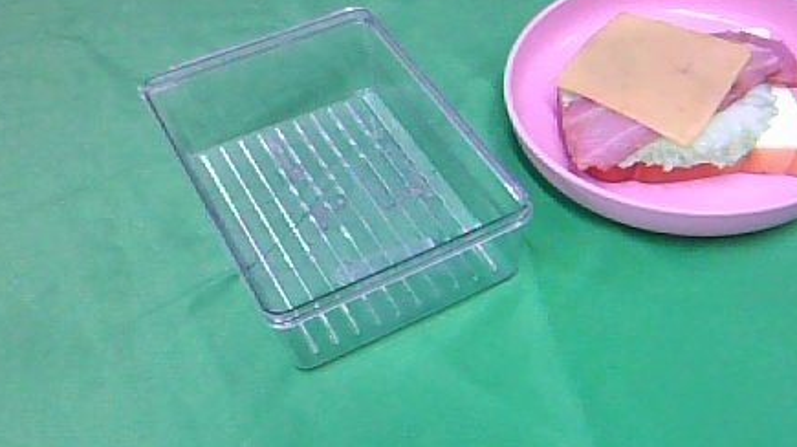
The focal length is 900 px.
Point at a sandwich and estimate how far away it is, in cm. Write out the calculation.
Position in the image: (662, 99)
Opposite edges: (559, 98), (796, 98)
Size in pixels = 796 - 559 = 237 px
Physical size ~ 13.2 cm
Distance from the camera = focal length * physical size / size in pixels = 900 * 13.2 / 237 = 50.1 cm
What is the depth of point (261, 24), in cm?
59.4
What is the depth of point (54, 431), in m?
0.409
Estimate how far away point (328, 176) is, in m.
0.504
